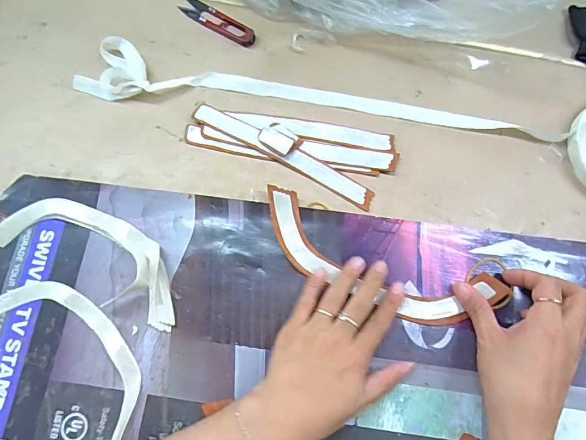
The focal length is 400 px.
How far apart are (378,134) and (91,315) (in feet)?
1.07

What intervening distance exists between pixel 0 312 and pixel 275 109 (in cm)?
32.7

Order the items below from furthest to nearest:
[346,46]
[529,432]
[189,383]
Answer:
[346,46], [189,383], [529,432]

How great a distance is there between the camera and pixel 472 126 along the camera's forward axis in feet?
1.33

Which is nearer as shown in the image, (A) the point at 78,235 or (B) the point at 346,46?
(A) the point at 78,235

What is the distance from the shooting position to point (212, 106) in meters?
0.42

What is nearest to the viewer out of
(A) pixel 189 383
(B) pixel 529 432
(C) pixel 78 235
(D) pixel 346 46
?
(B) pixel 529 432

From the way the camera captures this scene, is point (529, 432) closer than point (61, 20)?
Yes

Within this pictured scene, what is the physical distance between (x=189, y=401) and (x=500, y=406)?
0.818ft

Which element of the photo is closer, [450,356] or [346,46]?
[450,356]

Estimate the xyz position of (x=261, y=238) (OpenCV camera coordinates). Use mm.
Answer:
(-31, 18, 386)

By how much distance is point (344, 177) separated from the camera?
398mm

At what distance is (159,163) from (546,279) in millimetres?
366

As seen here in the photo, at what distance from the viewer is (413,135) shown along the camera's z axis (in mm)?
405

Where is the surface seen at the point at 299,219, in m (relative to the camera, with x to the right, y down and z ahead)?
(0.006, -0.001, 0.386)

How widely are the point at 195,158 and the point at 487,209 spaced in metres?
0.29

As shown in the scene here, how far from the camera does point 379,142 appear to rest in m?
0.41

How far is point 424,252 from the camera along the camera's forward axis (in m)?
0.38

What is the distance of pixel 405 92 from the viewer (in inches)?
16.66

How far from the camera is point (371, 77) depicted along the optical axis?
42.6cm

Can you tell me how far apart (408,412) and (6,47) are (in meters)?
0.57

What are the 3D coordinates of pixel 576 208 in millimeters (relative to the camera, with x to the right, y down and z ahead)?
(271, -11, 384)

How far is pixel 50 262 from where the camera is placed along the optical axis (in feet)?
1.27
